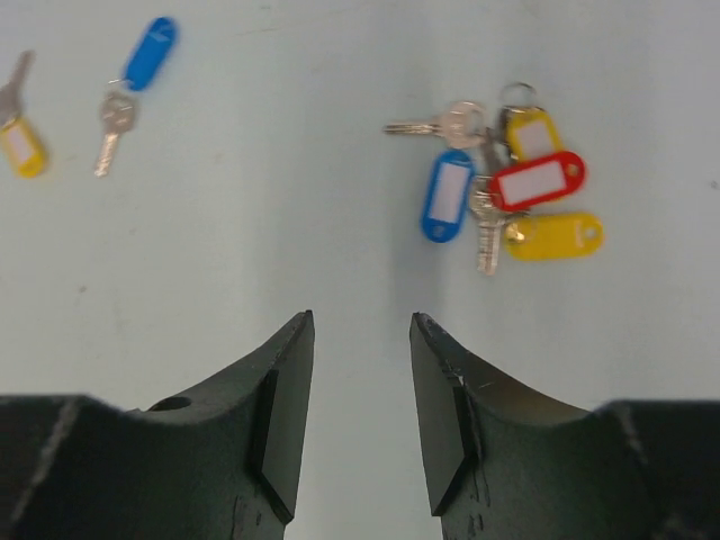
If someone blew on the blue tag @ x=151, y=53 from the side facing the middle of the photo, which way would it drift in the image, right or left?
left
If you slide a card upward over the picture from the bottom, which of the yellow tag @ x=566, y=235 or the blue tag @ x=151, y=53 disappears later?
the blue tag
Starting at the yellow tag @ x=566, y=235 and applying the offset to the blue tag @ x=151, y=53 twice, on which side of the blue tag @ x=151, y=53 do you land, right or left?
left
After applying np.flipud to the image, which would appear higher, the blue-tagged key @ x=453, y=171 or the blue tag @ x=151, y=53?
the blue-tagged key
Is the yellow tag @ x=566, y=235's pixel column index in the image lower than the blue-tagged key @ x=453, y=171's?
no
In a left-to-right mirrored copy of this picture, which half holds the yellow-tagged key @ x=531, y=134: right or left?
left
